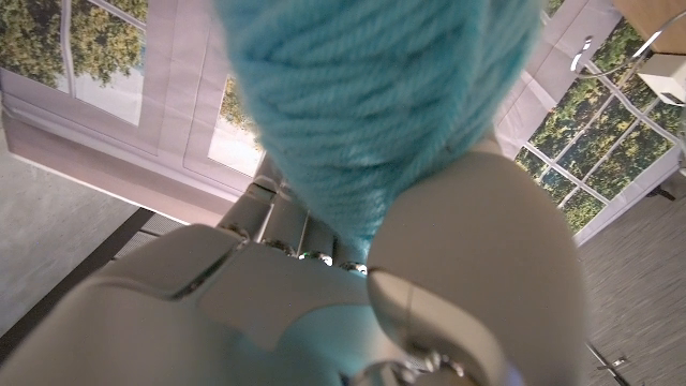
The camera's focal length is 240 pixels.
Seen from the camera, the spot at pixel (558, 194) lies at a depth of 72.7cm.
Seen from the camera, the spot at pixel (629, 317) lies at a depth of 131.0cm.
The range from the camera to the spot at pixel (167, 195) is 63.7cm.
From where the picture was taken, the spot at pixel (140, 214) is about 137.3cm away.
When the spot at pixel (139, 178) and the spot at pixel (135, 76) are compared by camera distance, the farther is the spot at pixel (139, 178).
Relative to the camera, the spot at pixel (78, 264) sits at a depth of 105.2cm.
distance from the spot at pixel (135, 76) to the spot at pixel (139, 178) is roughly 23.6cm
